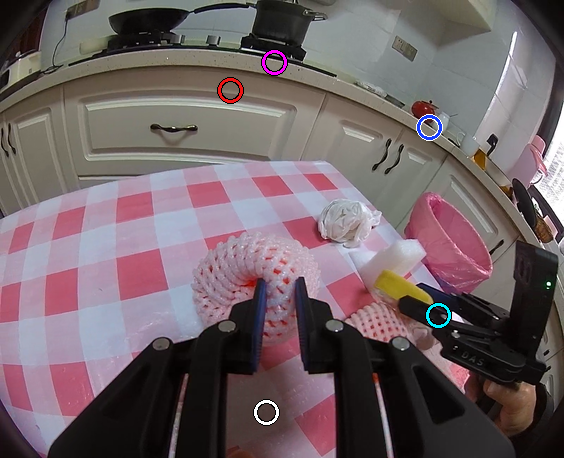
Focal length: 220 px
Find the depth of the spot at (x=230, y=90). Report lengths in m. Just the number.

0.426

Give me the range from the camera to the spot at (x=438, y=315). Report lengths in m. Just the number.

0.139

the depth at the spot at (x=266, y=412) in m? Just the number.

0.144

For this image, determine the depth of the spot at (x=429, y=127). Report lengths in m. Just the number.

0.538

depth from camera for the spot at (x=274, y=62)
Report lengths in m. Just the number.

0.370

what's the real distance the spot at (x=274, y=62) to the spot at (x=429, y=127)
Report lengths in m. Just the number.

0.539

